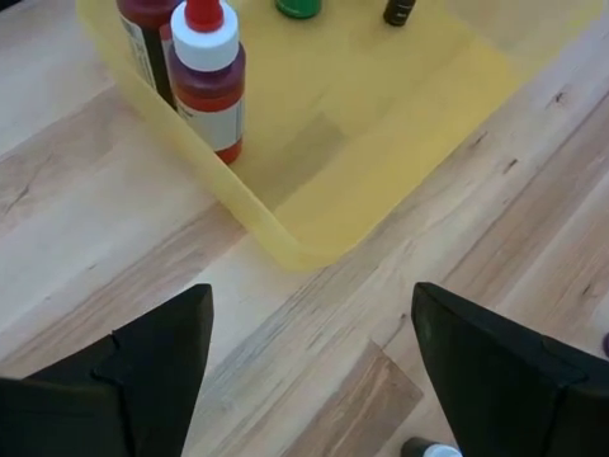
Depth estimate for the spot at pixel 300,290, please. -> The camera is 23.1 cm from the spot at pixel 300,290.
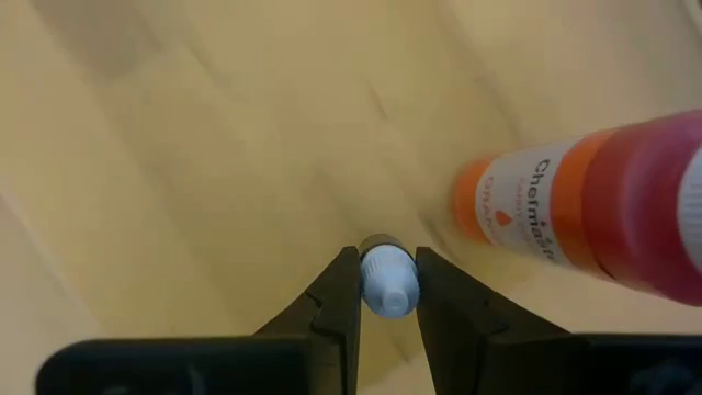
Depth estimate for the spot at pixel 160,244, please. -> The camera is 12.5 cm from the spot at pixel 160,244.
